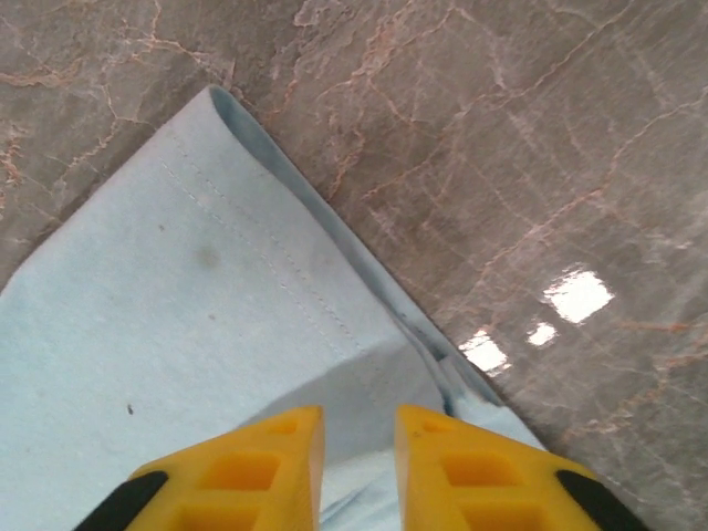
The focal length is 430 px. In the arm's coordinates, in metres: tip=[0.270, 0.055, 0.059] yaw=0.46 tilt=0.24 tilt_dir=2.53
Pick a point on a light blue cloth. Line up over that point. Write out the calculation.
Light blue cloth: at (205, 298)
Spot straight below the gripper: (375, 342)
Gap right in the image: about -0.053 m
Gap up in the image: about 0.014 m
Image right, in the arm's axes = (cos(yaw), sin(yaw)) = (cos(0.46), sin(0.46)) = (0.896, 0.444)
Image up, in the arm's axes = (-sin(yaw), cos(yaw)) = (-0.444, 0.896)
Move = gap right * image right + gap up * image up = -0.053 * (0.896, 0.444) + 0.014 * (-0.444, 0.896) = (-0.054, -0.011) m
New position = tip + move = (0.270, 0.055) + (-0.054, -0.011) = (0.216, 0.044) m
Distance to move = sqrt((-0.054)^2 + (-0.011)^2) = 0.055 m
Lined up already (within 0.02 m)? 0.055 >= 0.02, so no
